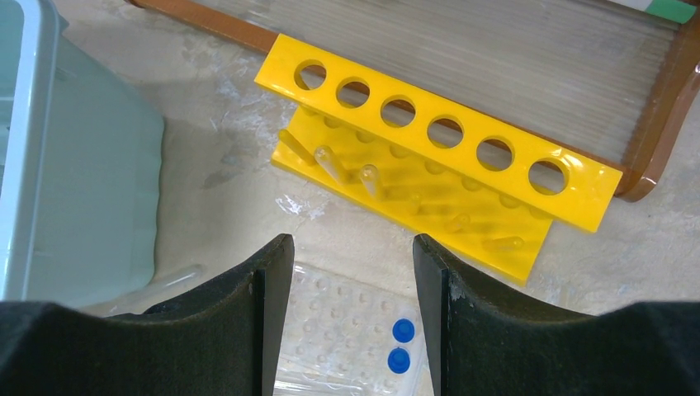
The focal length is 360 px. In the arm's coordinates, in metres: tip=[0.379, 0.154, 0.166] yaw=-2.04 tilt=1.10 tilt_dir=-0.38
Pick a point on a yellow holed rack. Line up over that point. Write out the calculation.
Yellow holed rack: at (418, 181)
Spot straight below the gripper: (383, 258)
Gap right in the image ~ 0.031 m
Gap up in the image ~ 0.061 m
Image right, in the arm's axes = (cos(yaw), sin(yaw)) = (cos(-2.04), sin(-2.04)) = (-0.452, -0.892)
Image up, in the arm's axes = (-sin(yaw), cos(yaw)) = (0.892, -0.452)
Move = gap right * image right + gap up * image up = 0.031 * (-0.452, -0.892) + 0.061 * (0.892, -0.452) = (0.040, -0.055) m
Target = tip + move = (0.379, 0.154) + (0.040, -0.055) = (0.419, 0.099) m
Length of the move = sqrt(0.040**2 + (-0.055)**2) = 0.068 m
Lined up before the move (within 0.02 m)? 0.068 >= 0.02, so no
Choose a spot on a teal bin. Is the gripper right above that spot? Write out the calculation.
Teal bin: at (81, 128)
Spot straight below the gripper: (383, 258)
Gap right in the image ~ -0.187 m
Gap up in the image ~ 0.080 m
Image right, in the arm's axes = (cos(yaw), sin(yaw)) = (cos(-2.04), sin(-2.04)) = (-0.452, -0.892)
Image up, in the arm's axes = (-sin(yaw), cos(yaw)) = (0.892, -0.452)
Move = gap right * image right + gap up * image up = -0.187 * (-0.452, -0.892) + 0.080 * (0.892, -0.452) = (0.156, 0.131) m
Target = tip + move = (0.379, 0.154) + (0.156, 0.131) = (0.535, 0.285) m
Length of the move = sqrt(0.156**2 + 0.131**2) = 0.204 m
Lined up (within 0.02 m)? 0.204 >= 0.02, so no
